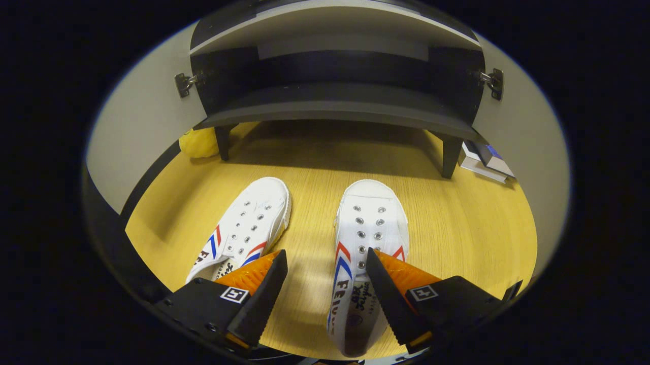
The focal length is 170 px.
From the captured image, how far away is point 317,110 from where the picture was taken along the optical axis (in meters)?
0.18

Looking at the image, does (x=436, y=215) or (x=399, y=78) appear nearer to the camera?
(x=436, y=215)

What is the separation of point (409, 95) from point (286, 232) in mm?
364

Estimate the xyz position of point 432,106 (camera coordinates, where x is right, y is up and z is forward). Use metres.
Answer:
(0.188, 0.159, 0.205)

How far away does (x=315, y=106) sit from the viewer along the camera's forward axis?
187 mm

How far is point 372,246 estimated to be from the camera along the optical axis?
14.5 centimetres

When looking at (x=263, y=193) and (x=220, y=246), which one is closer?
(x=220, y=246)

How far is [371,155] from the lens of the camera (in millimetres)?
292

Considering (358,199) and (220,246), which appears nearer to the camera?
(220,246)

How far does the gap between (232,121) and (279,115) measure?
8.1 cm

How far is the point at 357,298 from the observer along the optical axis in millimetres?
114

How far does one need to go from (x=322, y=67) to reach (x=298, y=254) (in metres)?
0.49

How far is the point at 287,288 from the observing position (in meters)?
0.15

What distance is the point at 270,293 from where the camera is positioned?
8.7 cm

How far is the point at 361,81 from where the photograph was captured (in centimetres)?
33.3

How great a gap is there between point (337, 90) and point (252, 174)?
234 mm

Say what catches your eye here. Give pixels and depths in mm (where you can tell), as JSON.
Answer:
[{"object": "small box", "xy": [485, 159]}, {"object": "yellow soft toy", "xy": [199, 142], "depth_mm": 260}]

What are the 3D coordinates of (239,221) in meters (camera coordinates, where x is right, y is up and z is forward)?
(-0.099, -0.046, 0.165)
